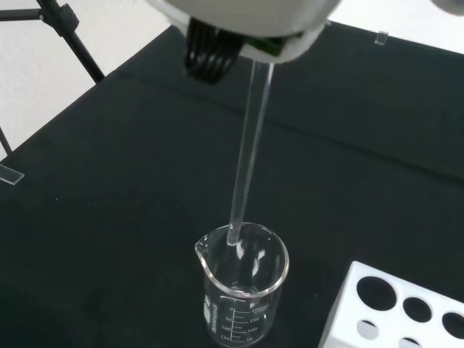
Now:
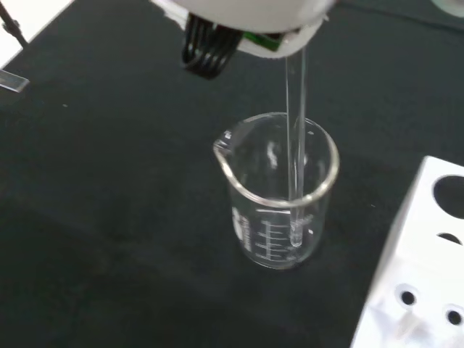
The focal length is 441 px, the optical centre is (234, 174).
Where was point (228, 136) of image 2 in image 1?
[205, 239]
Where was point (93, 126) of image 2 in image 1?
[82, 218]
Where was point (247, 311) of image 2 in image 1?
out of view
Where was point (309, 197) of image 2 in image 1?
[267, 290]
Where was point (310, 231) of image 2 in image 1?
[265, 316]
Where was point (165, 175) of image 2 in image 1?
[144, 264]
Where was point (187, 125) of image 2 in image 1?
[164, 221]
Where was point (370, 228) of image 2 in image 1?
[312, 315]
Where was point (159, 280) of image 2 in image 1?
out of view
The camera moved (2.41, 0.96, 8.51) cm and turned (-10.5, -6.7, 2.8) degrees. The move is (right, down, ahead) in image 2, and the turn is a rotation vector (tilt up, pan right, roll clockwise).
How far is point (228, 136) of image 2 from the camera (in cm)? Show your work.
In image 1: (205, 239)
Lens distortion: small
With the camera's turn undone = (205, 239) rotated by (10.5, 6.7, -2.8) degrees = (258, 158)
Disparity in x = 258 - 228 = 30 px
Pixels from centre = 258 - 234 = 24 px
Depth = (focal length × move right - pixels from centre × move ahead) / disparity = (441 × 2.41 - 24 × 8.51) / 30 = (1062.81 - 204.24) / 30 = 858.57 / 30 = 28.6 cm
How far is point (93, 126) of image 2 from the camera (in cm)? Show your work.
In image 1: (82, 218)
Lens distortion: small
With the camera's turn undone = (82, 218) rotated by (10.5, 6.7, -2.8) degrees = (138, 143)
Disparity in x = 138 - 93 = 45 px
Pixels from centre = 138 - 234 = -96 px
Depth = (focal length × move right - pixels from centre × move ahead) / disparity = (441 × 2.41 - (-96) × 8.51) / 45 = (1062.81 - (-816.96)) / 45 = 1879.77 / 45 = 41.8 cm
